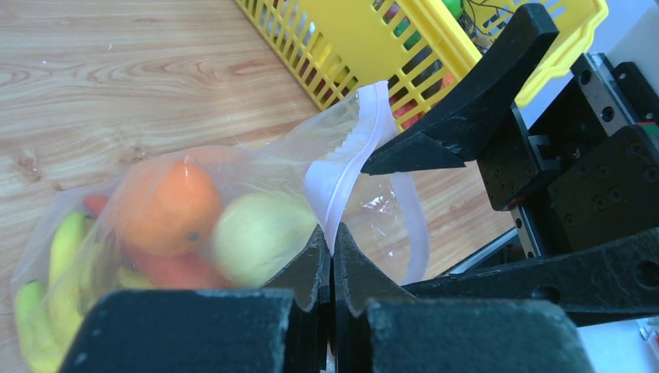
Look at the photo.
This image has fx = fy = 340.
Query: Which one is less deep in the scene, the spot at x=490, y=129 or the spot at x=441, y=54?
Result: The spot at x=490, y=129.
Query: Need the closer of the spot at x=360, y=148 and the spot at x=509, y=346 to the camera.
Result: The spot at x=509, y=346.
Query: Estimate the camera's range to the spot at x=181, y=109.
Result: Approximately 39.2 cm.
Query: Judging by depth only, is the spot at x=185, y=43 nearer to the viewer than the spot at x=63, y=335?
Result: No.
